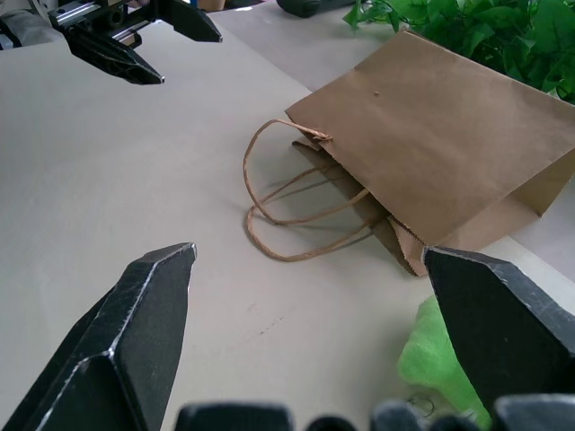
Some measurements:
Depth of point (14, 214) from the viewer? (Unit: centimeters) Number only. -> 30.3
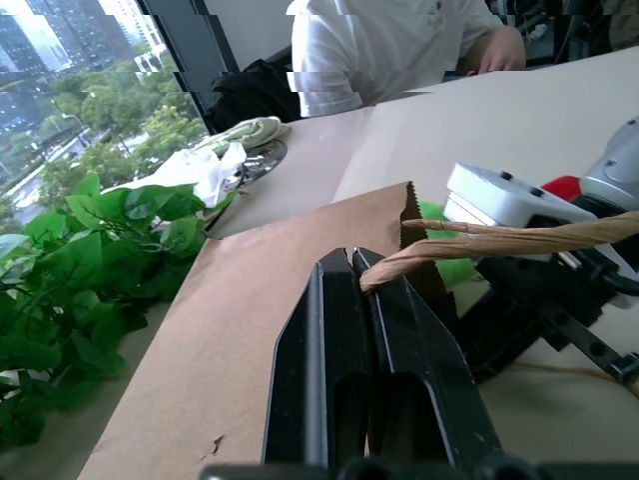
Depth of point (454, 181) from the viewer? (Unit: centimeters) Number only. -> 17.7
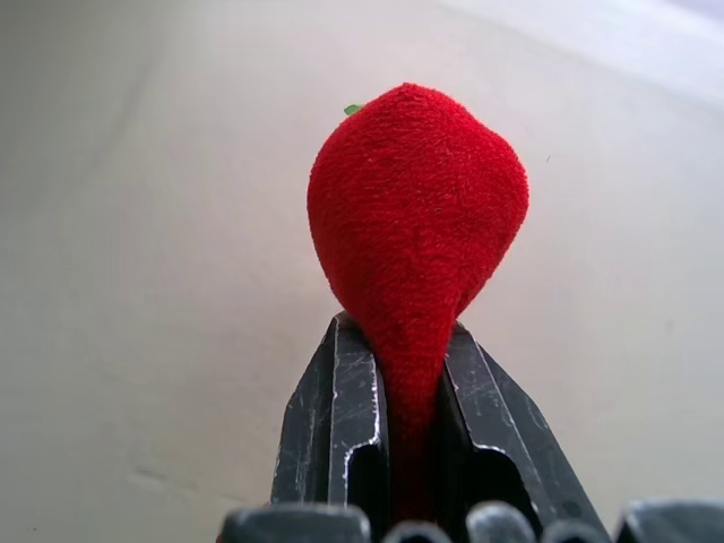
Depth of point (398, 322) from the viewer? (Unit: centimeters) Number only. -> 7.0
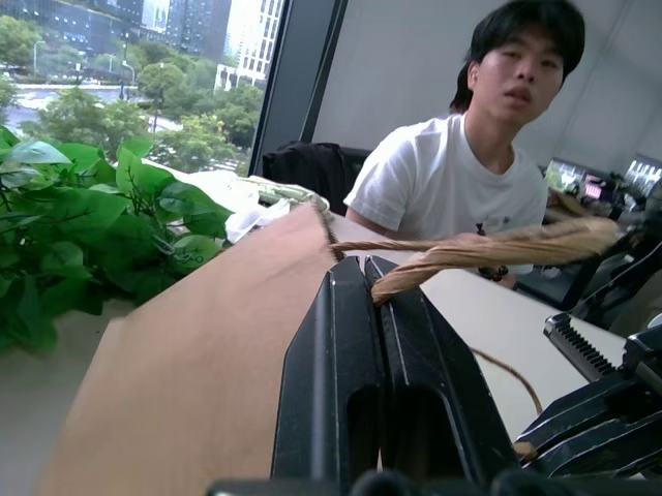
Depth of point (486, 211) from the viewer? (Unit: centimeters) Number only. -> 89.4
